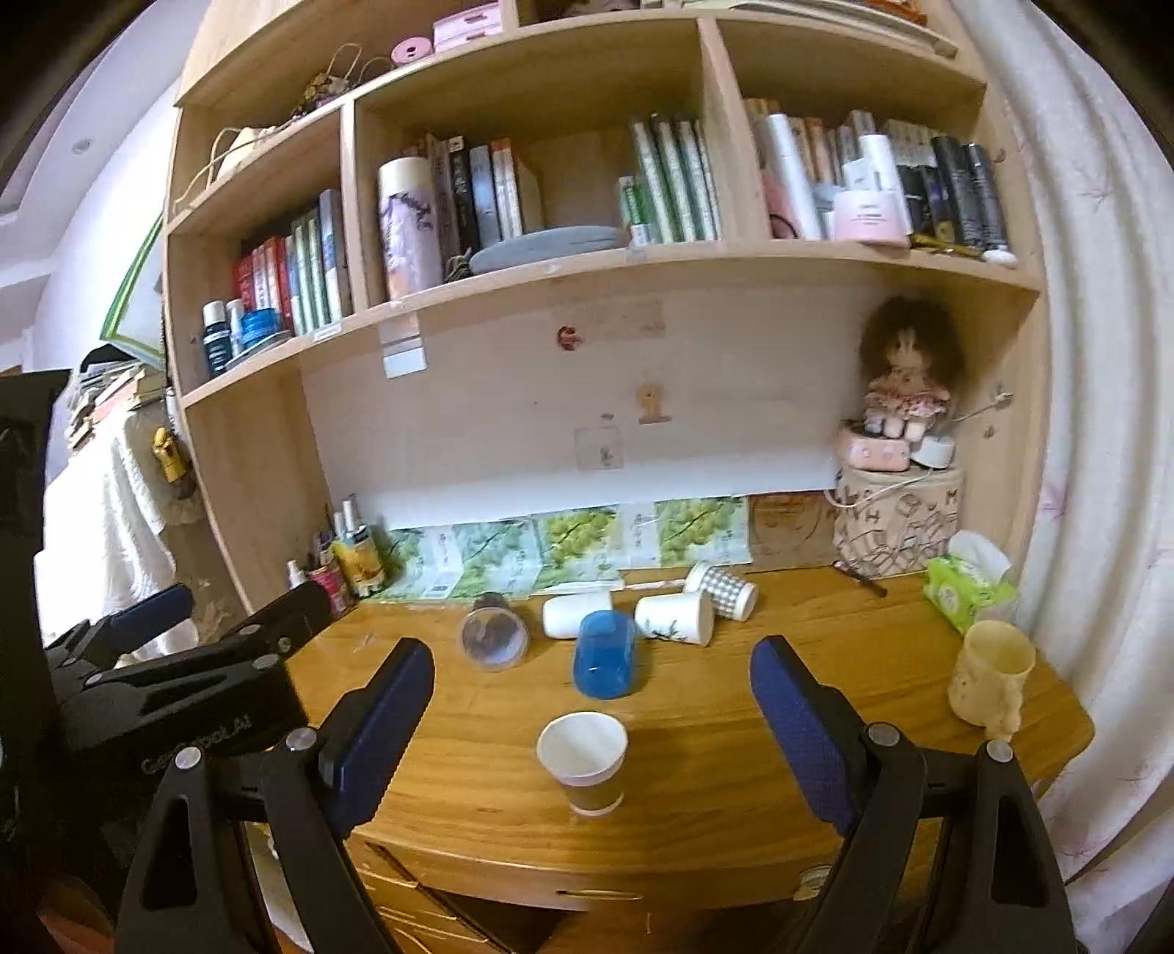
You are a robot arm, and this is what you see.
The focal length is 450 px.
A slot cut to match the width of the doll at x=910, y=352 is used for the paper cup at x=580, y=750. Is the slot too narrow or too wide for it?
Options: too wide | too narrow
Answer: too wide
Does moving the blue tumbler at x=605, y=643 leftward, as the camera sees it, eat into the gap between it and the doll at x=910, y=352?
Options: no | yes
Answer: no
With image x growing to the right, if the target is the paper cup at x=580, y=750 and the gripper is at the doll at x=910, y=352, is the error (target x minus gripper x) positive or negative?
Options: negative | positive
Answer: negative
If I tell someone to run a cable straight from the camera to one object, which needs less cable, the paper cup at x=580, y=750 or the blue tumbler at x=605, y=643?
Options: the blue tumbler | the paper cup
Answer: the paper cup
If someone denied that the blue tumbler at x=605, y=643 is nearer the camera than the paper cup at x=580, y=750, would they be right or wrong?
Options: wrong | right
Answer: right
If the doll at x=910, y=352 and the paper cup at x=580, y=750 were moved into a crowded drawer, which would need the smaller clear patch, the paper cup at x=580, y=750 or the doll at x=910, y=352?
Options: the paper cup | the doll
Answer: the paper cup
